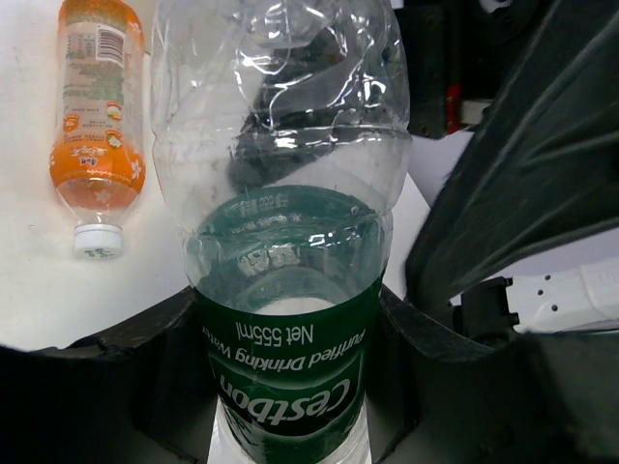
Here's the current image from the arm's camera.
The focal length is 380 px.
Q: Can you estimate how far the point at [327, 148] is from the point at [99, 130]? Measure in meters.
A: 0.232 m
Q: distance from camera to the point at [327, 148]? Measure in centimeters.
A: 10.1 cm
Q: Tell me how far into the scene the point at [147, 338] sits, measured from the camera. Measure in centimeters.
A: 7.7 cm
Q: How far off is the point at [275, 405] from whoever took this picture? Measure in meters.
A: 0.101 m
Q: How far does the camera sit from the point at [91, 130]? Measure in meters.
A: 0.264 m
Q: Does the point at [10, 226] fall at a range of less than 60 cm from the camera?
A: yep
